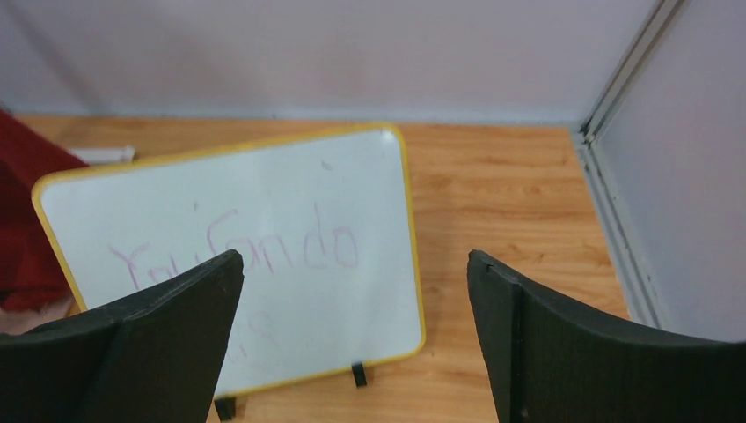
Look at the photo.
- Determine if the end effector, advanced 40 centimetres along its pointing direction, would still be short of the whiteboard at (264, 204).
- No.
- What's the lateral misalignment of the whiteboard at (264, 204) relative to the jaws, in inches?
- 3.9 inches to the left.
